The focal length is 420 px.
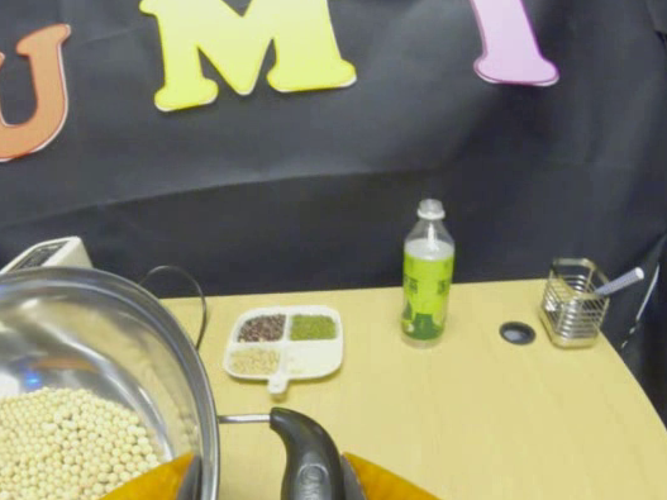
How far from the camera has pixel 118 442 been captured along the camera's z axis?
0.18m

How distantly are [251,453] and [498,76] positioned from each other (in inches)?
30.61

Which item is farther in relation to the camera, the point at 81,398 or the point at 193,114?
the point at 193,114

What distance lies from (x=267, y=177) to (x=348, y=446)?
532 mm

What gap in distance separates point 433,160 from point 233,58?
0.41 metres

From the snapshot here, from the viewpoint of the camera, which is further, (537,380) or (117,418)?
(537,380)

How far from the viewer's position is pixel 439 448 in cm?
37.0

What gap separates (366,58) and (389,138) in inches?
6.78

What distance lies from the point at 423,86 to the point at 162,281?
666 mm

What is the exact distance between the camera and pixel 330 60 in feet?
2.15

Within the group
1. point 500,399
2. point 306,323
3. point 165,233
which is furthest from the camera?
point 165,233

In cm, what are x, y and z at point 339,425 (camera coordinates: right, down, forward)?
(1.3, 21.9, 41.2)

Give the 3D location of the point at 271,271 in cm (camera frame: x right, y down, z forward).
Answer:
(-12.1, 4.8, 79.4)

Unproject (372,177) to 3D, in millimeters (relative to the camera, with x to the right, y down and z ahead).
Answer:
(74, -150, 732)

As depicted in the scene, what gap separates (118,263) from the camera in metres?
0.76

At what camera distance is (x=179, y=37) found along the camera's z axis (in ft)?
2.03

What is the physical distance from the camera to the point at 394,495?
10.1 cm

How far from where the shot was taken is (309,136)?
707 millimetres

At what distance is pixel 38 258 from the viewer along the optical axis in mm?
528

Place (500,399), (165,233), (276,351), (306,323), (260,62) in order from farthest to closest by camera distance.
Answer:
(165,233) → (260,62) → (306,323) → (276,351) → (500,399)

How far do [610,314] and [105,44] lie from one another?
4.245 feet

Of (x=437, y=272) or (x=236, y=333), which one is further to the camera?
(x=236, y=333)

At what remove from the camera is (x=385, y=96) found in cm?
67.8
